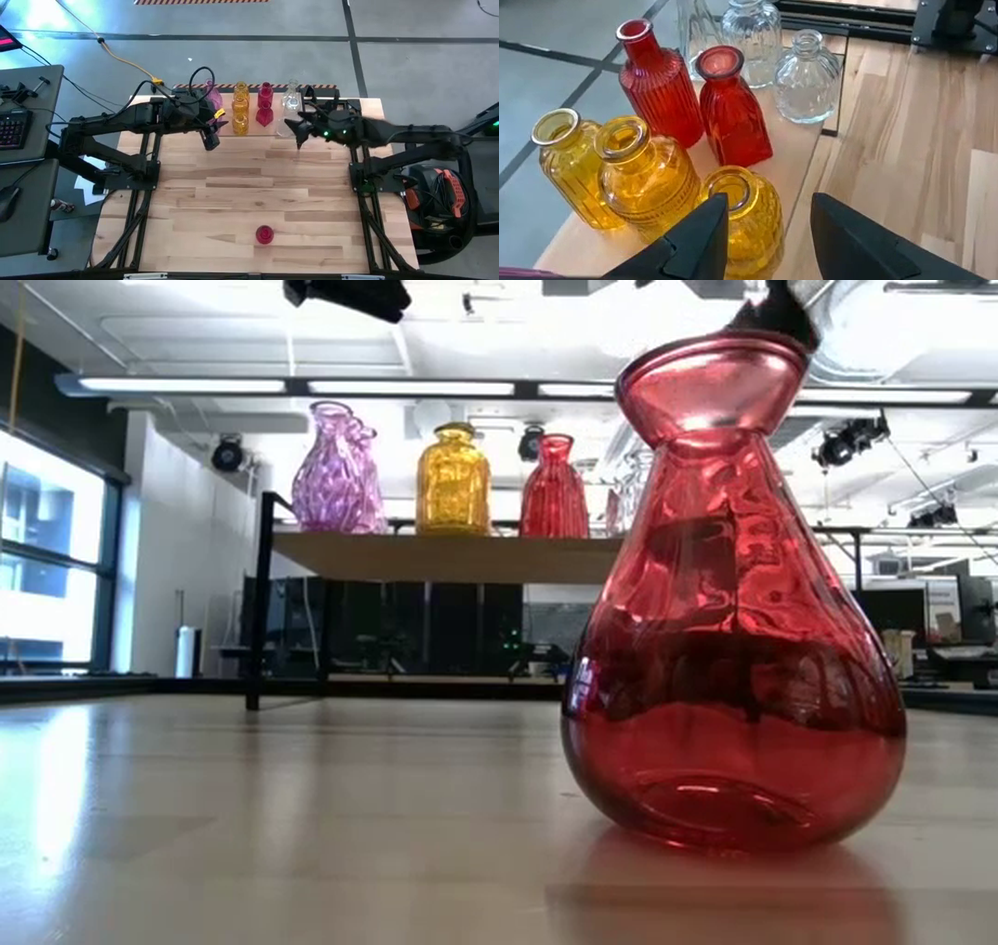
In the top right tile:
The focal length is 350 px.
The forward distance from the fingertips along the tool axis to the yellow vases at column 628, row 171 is 9.7 cm.
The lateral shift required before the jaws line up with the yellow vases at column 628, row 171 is 7.9 cm to the left.
